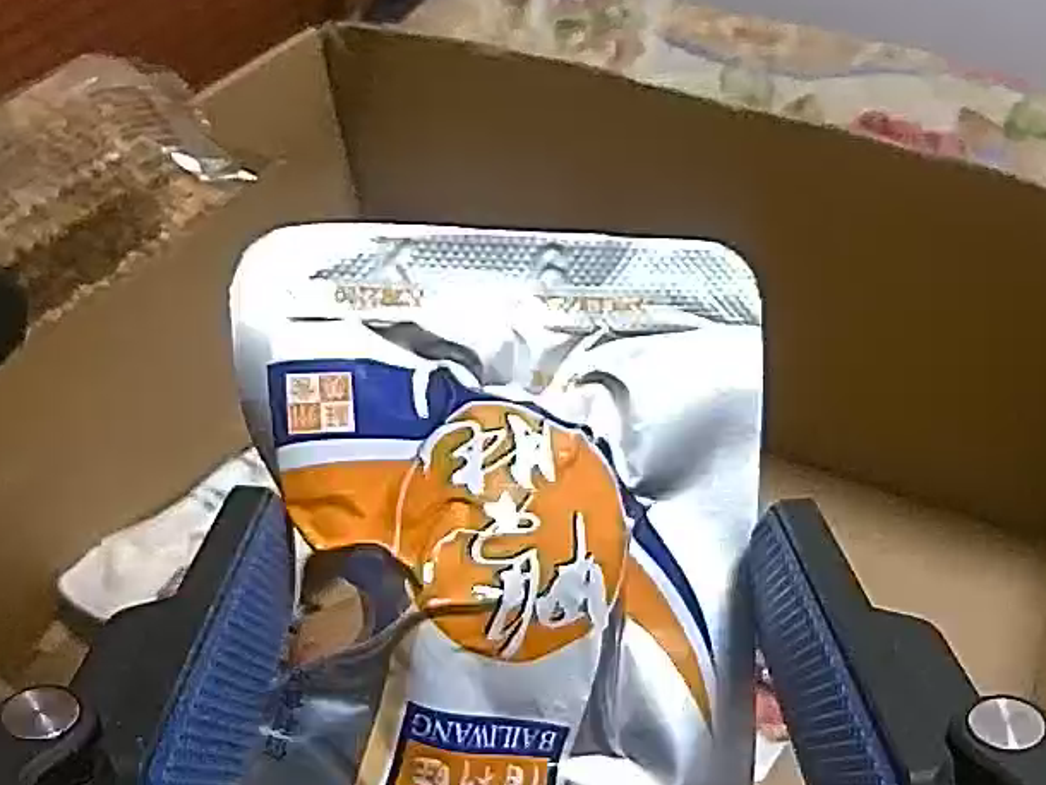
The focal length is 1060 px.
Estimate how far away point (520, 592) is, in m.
0.110
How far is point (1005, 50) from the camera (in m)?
1.859
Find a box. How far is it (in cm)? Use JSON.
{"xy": [1009, 376], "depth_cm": 28.6}
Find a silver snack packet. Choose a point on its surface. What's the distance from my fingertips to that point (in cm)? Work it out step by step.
Where the fingertips would meet: at (528, 530), depth ≈ 12.9 cm
Silver snack packet: at (504, 437), depth ≈ 11.8 cm
Ahead = object depth − fingertip depth = 11.8 − 12.9 = -1.1 cm
Right of the fingertips ≈ -0.3 cm
Down from the fingertips ≈ -1.4 cm
Total distance = √(ahead² + right² + down²) = √((-1.1)² + (-0.3)² + (-1.4)²) = 1.8 cm
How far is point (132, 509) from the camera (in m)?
0.313
